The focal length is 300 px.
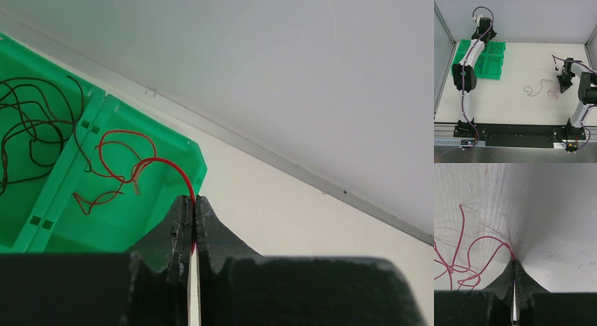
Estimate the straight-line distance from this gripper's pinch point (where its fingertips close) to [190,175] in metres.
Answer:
0.16

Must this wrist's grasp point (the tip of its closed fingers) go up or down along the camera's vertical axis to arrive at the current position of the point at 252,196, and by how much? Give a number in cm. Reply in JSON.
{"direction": "down", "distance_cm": 2.9}

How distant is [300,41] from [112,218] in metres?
0.26

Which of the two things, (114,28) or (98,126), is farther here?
(114,28)

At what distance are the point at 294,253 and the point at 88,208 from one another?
31.1cm

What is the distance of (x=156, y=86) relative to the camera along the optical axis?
37.2 cm

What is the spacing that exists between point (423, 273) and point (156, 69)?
2.220ft

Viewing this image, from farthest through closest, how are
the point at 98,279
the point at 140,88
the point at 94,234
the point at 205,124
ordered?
the point at 205,124 → the point at 140,88 → the point at 94,234 → the point at 98,279

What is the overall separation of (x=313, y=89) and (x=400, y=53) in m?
0.08

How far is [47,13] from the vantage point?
28.5 centimetres

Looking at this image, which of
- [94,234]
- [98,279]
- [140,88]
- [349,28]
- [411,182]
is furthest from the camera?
[411,182]

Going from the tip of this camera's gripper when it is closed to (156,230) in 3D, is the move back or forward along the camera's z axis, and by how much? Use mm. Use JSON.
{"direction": "back", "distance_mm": 56}

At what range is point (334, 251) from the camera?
502 mm

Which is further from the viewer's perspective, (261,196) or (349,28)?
(261,196)

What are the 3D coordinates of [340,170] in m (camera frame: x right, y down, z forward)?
(0.196, 0.013, 0.478)

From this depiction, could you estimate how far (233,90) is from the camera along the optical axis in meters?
0.34

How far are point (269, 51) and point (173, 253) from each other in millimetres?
234

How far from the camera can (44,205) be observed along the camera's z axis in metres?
0.22

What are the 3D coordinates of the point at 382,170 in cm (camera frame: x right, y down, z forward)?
(23.6, 1.0, 43.4)

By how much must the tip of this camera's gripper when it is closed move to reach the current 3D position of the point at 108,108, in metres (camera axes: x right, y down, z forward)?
(-0.091, -0.072, 0.124)

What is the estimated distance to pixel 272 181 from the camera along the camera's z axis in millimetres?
452

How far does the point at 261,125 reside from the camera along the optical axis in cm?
40.3

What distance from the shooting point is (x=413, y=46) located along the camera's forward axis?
0.730 ft

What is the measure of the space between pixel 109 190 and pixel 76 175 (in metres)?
0.09

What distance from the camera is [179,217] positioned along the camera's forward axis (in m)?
0.11

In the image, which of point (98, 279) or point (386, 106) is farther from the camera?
point (386, 106)

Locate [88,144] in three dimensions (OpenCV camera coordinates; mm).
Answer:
(-111, -15, 245)
